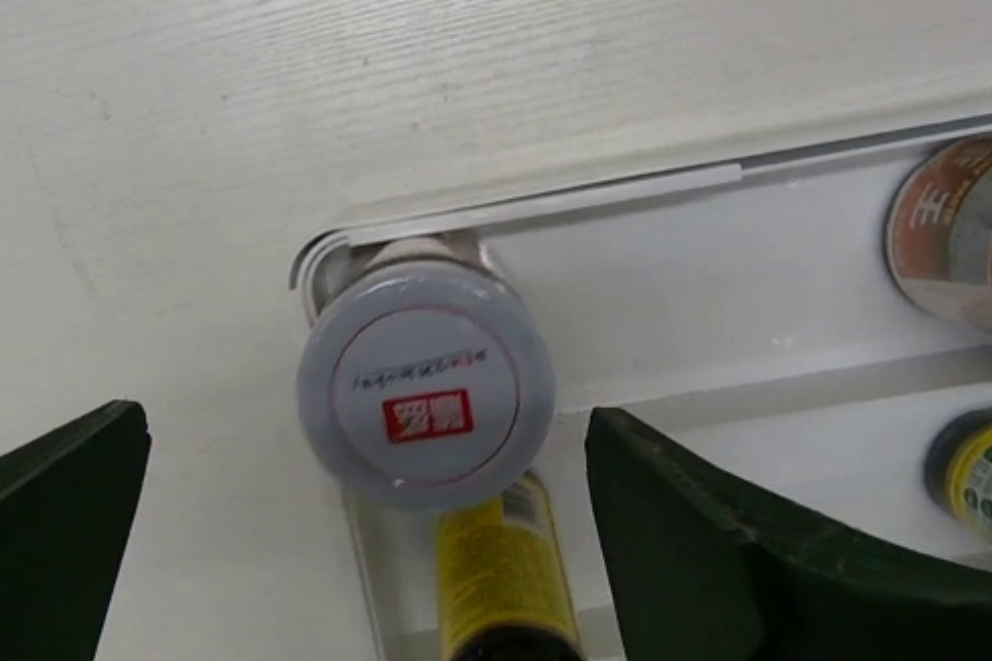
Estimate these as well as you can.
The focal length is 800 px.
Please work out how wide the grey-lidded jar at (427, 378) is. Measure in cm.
6.2 cm
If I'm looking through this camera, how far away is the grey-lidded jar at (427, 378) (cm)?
18.7 cm
